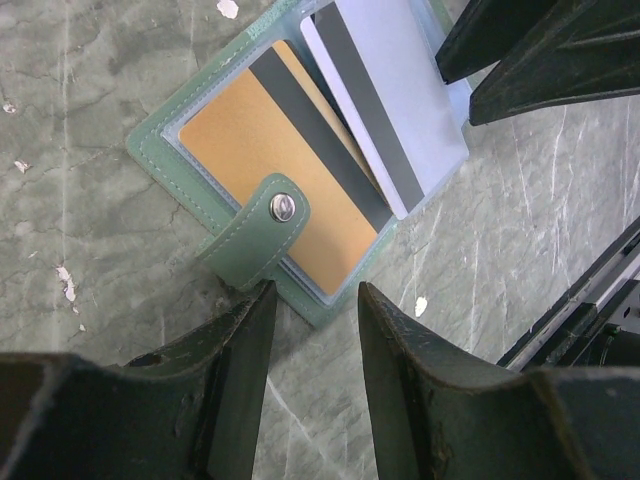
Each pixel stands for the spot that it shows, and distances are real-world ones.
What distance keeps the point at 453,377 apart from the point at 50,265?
0.112m

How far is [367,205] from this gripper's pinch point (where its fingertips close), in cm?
4.3

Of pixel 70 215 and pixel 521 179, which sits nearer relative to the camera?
pixel 70 215

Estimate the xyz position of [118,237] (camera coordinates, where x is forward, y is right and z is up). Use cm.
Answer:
(12.2, -6.3, 0.2)

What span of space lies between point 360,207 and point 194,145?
7.0 centimetres

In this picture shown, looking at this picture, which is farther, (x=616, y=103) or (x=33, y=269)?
(x=616, y=103)

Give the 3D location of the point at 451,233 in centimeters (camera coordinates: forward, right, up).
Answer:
(21.6, 7.3, 0.5)

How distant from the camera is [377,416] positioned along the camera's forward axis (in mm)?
98

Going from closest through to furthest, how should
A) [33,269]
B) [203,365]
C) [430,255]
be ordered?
[203,365] → [33,269] → [430,255]

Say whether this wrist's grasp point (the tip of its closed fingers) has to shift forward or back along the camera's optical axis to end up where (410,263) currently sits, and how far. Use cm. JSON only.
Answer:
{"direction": "forward", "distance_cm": 5.0}

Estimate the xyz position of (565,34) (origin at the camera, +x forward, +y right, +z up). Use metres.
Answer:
(0.131, 0.083, 0.070)

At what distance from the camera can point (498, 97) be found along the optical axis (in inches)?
5.75

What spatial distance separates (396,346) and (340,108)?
9.3cm

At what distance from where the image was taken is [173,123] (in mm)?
128

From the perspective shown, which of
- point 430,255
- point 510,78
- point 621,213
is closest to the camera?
point 510,78

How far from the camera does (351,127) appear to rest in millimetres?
147

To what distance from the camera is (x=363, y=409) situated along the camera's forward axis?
188 millimetres

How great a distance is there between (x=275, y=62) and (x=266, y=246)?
0.067 m

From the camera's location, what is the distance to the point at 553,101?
15.1 cm

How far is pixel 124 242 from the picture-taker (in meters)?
0.123

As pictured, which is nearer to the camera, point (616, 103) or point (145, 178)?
point (145, 178)

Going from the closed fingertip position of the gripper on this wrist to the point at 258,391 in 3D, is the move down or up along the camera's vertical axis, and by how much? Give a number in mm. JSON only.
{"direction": "down", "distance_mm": 25}

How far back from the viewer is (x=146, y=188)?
0.412 feet

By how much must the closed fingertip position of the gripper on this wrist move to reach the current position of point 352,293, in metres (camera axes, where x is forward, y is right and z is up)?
(0.027, 0.014, -0.004)

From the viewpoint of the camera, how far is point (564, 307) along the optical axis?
12.41 inches

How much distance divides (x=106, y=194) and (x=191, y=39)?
0.059m

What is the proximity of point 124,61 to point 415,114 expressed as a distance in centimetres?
11.0
